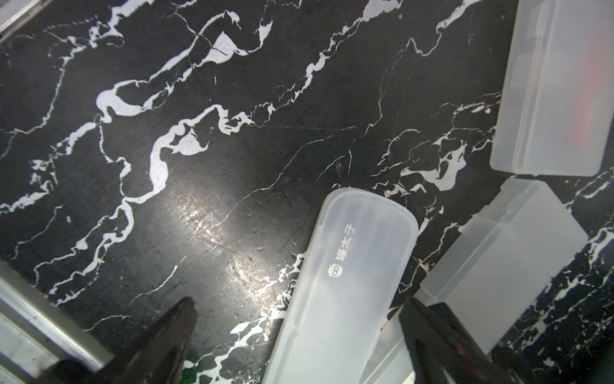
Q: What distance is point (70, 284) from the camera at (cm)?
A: Roughly 14.9 centimeters.
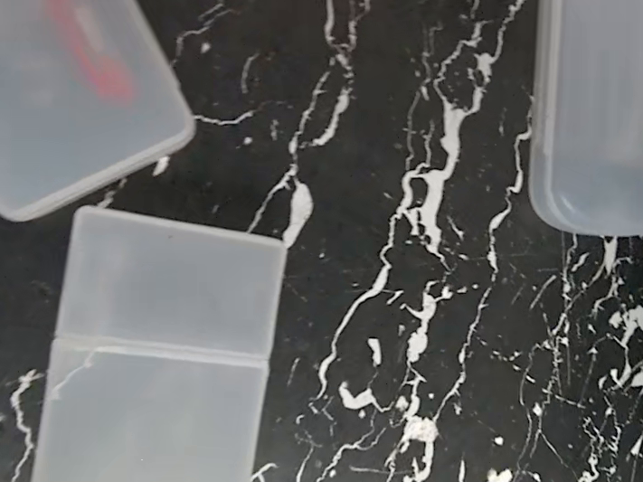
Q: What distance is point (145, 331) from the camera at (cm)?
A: Roughly 22.0 centimeters.
